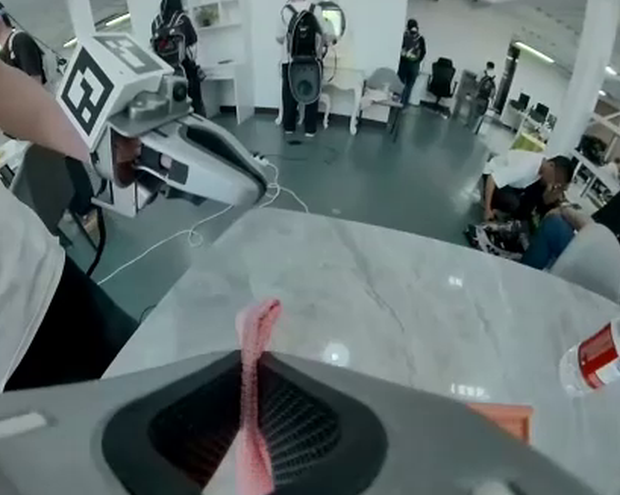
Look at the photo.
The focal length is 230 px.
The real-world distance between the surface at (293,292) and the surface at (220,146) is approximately 0.174 m.
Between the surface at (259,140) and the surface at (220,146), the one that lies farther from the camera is the surface at (259,140).
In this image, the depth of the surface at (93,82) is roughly 0.091 m.
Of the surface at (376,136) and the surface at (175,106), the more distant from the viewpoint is the surface at (376,136).
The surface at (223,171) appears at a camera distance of 0.161 m.
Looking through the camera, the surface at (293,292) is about 0.260 m away.
